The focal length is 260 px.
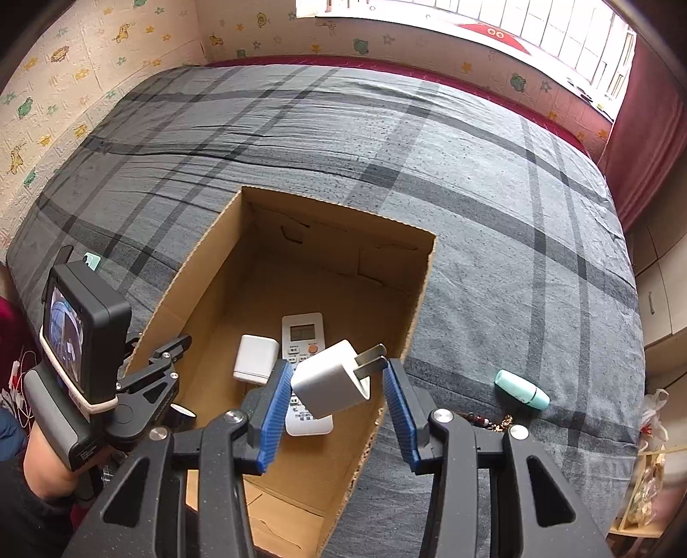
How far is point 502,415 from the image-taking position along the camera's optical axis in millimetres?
257

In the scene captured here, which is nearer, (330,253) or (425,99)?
(330,253)

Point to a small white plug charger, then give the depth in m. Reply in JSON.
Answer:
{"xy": [333, 380], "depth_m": 0.115}

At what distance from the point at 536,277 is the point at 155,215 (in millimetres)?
672

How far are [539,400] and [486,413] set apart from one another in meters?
0.08

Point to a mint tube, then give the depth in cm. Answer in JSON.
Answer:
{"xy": [521, 389], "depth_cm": 25.0}

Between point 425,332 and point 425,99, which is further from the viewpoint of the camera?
point 425,99

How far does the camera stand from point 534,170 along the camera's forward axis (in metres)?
0.44

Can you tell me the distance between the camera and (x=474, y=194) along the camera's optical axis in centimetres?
39.9

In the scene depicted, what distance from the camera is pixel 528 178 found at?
429mm

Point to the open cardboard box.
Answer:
(423, 275)

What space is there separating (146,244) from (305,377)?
0.43 meters

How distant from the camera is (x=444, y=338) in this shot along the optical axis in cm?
29.7

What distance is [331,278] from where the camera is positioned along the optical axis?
0.33m

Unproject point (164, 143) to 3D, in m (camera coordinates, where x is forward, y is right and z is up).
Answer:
(0.514, -0.478, 0.424)

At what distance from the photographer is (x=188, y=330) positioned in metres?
0.25

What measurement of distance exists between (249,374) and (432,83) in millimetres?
892

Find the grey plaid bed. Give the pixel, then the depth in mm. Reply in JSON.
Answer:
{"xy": [494, 180], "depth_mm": 418}

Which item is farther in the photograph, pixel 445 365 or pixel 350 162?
pixel 350 162

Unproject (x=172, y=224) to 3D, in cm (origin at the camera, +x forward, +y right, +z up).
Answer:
(38.4, -29.0, 12.8)

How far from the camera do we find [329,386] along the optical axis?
116 millimetres
